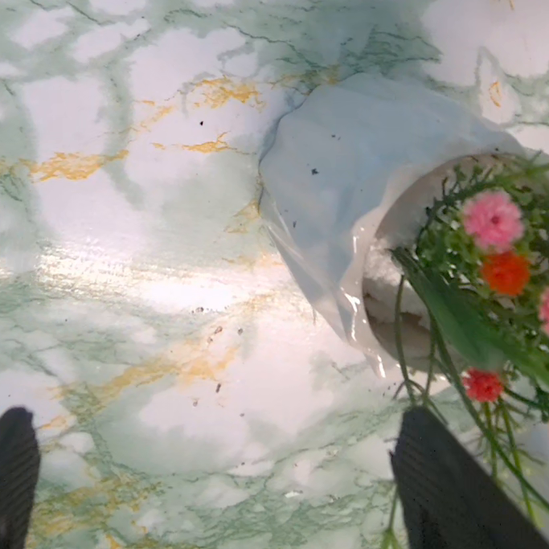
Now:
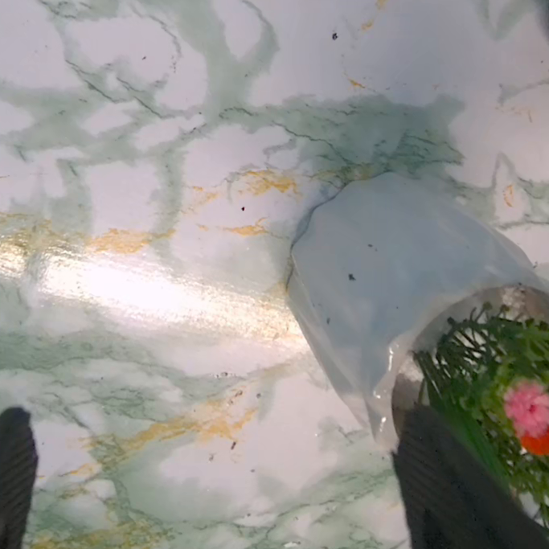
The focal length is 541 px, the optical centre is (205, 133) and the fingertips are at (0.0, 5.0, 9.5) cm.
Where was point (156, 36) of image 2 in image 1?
out of view
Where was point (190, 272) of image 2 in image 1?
[149, 197]
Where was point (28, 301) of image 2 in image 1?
out of view
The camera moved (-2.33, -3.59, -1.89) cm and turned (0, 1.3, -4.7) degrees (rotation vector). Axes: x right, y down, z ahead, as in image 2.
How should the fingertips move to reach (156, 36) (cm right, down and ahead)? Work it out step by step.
Match in image 1: out of view, so can't triangulate
Estimated depth ~ 21.4 cm
Right of the camera ~ -2.0 cm
Down from the camera ~ -3.6 cm
From the fingertips = (right, down, depth) - fingertips = (-2.0, -3.6, 21.4) - (0.0, 5.0, 9.5) = (-2.0, -8.6, 11.9) cm
Between the fingers? no
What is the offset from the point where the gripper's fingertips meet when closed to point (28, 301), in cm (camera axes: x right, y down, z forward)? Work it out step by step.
Match in image 1: out of view, so can't triangulate
Estimated depth ~ 23.2 cm
Right of the camera ~ -7.7 cm
Down from the camera ~ 6.8 cm
From the fingertips = (right, down, depth) - fingertips = (-7.7, 6.8, 23.2) - (0.0, 5.0, 9.5) = (-7.7, 1.8, 13.7) cm
Between the fingers? no
